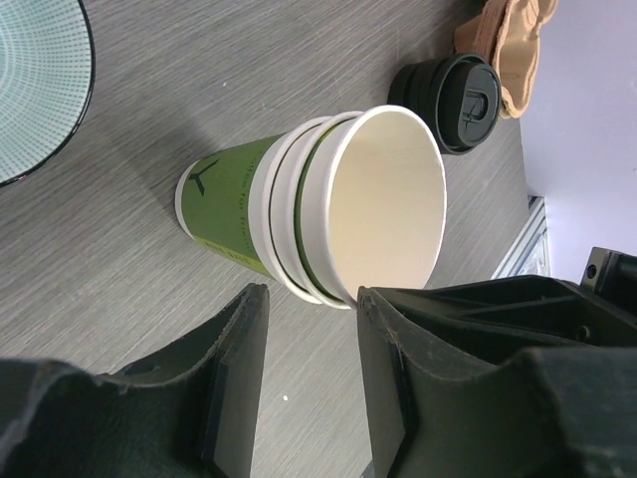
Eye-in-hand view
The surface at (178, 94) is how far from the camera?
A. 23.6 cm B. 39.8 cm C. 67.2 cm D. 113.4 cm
A
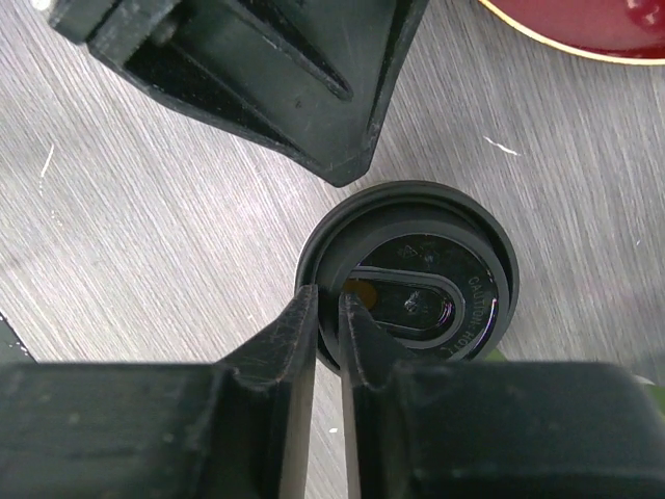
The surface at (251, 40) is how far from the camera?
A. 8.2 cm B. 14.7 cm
A
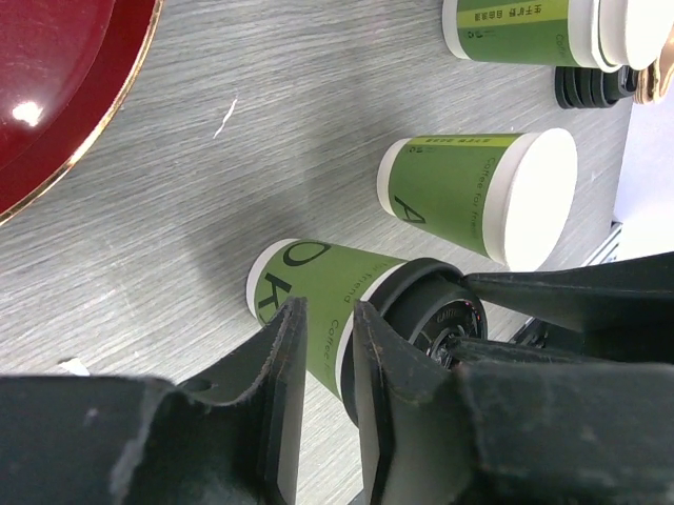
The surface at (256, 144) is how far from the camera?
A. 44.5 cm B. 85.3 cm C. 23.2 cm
C
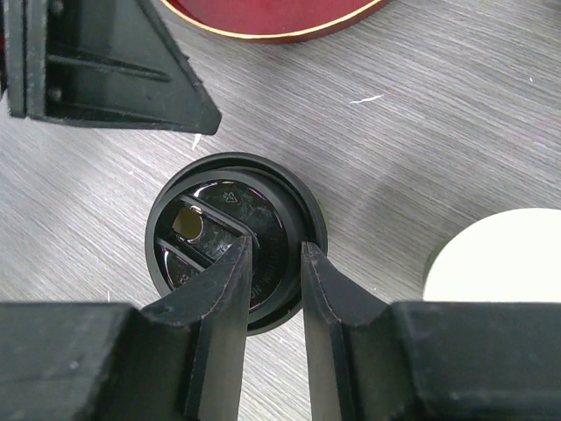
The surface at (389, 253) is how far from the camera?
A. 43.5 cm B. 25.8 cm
B
